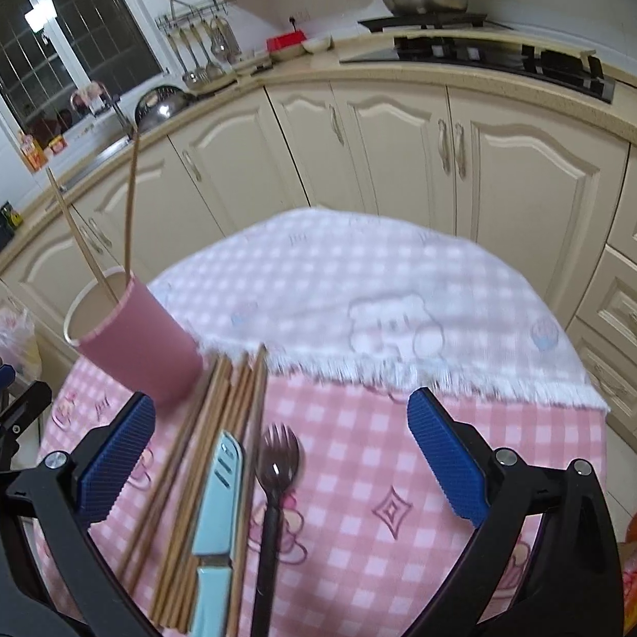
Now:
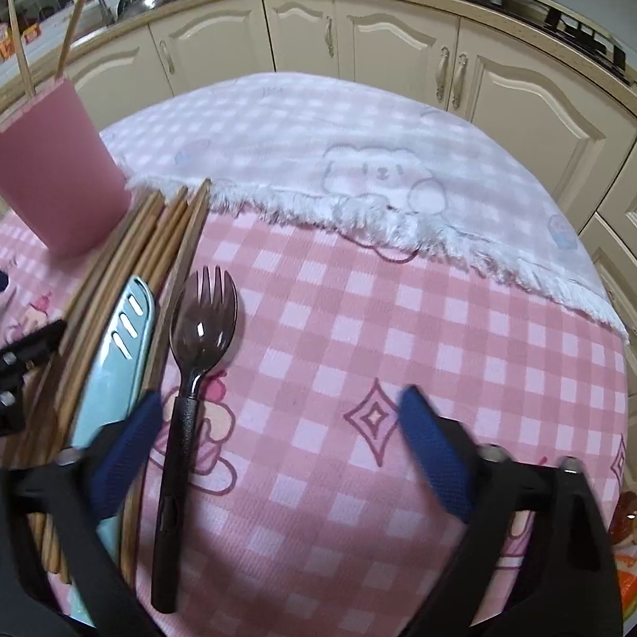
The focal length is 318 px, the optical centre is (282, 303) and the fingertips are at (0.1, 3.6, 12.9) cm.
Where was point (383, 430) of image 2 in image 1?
[397, 517]
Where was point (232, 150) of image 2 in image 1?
[276, 313]
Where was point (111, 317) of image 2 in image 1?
[211, 461]
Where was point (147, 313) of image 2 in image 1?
[237, 457]
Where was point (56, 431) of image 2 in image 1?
[174, 537]
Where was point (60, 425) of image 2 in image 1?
[177, 532]
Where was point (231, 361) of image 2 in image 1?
[298, 483]
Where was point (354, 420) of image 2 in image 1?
[379, 513]
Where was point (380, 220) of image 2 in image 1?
[391, 373]
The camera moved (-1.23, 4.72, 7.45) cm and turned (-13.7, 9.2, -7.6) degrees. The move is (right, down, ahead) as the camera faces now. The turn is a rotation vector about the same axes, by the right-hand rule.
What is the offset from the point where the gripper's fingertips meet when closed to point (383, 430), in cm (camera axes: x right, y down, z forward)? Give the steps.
Same point in image 1: (397, 517)
Lens distortion: too large to triangulate
Depth by eye ~ 11.4 cm
Right of the camera ~ 4.0 cm
Down from the camera ~ 5.1 cm
Offset = (right, down, depth) - fingertips = (4.0, 5.1, 11.4) - (0.1, 3.6, 12.9) = (3.9, 1.5, -1.5) cm
Between the fingers? maybe
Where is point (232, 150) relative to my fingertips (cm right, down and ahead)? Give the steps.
Same point in image 1: (276, 313)
Lens distortion: too large to triangulate
Depth by eye ~ 21.0 cm
Right of the camera ~ -3.6 cm
Down from the camera ~ -11.1 cm
Offset = (right, down, depth) - fingertips = (-3.6, -11.1, 21.0) - (0.1, 3.6, 12.9) = (-3.7, -14.7, 8.1) cm
Between the fingers? no
